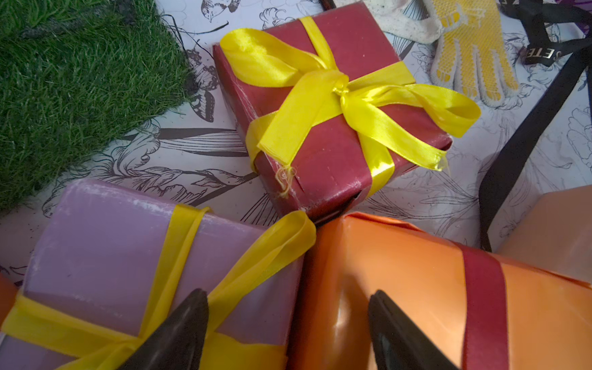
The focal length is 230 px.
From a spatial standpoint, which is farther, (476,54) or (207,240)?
(476,54)

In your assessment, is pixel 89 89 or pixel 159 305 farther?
pixel 89 89

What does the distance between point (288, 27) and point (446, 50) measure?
9.30 inches

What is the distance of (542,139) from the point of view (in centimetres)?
29.4

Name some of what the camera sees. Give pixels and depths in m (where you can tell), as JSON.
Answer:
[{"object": "shiny yellow ribbon", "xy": [326, 95], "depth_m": 0.129}, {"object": "glove", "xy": [470, 53], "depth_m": 0.299}, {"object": "dark red box", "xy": [343, 31], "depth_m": 0.172}, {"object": "duller yellow band", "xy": [177, 249]}, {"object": "lilac box", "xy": [99, 242], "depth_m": 0.110}, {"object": "black ribbon", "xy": [539, 116], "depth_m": 0.301}]

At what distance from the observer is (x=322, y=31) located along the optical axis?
168 millimetres

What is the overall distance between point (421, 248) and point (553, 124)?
1.167ft

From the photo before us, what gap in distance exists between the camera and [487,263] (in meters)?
0.112

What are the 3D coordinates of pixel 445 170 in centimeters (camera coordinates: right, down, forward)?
(16.5, -1.6, 25.6)

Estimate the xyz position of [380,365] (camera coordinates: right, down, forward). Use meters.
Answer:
(0.031, 0.062, 0.088)

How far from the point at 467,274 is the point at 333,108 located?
11.1 centimetres

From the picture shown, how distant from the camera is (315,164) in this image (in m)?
0.144

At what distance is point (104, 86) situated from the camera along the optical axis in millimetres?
193

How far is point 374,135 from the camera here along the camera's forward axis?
0.150 m

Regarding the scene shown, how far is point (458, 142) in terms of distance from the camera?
0.882 feet

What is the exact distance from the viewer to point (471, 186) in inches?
10.15

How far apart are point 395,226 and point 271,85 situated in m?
0.102

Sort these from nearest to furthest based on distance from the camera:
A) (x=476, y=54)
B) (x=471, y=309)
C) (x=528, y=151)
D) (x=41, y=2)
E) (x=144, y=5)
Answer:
(x=471, y=309), (x=41, y=2), (x=144, y=5), (x=528, y=151), (x=476, y=54)
